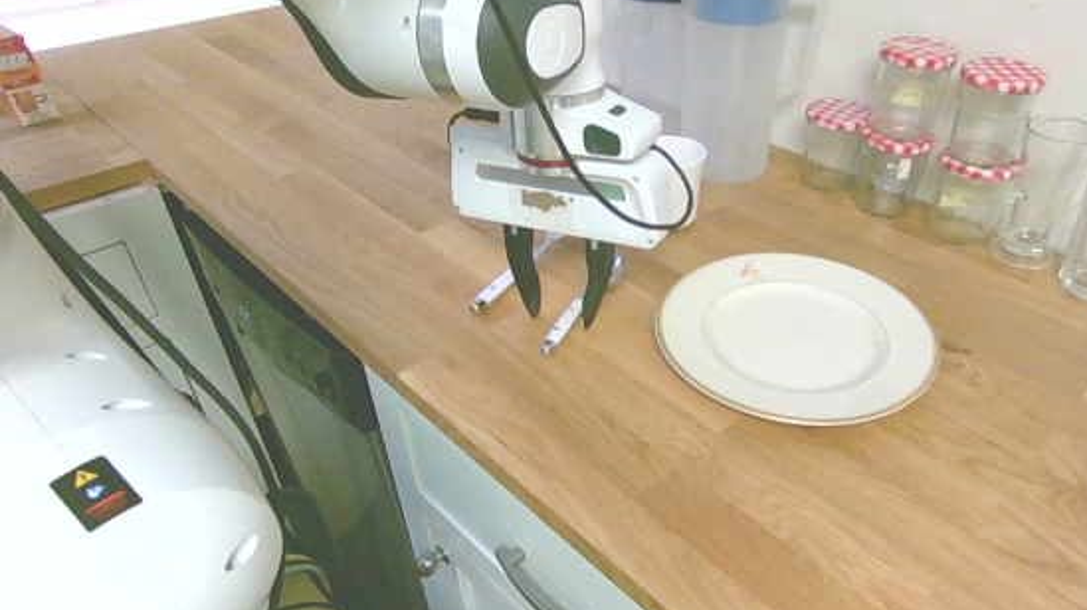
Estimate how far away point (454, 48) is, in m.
0.485
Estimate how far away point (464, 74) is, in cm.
49.4
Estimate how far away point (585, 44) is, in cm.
54.5
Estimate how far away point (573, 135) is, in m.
0.597
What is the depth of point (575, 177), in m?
0.640
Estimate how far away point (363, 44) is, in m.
0.511
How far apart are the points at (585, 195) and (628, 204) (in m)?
0.039
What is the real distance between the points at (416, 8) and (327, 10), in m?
0.061
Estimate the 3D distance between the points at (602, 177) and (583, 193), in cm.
2.7
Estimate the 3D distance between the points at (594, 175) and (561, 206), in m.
0.047
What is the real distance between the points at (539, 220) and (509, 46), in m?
0.206
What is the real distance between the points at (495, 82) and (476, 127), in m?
0.182
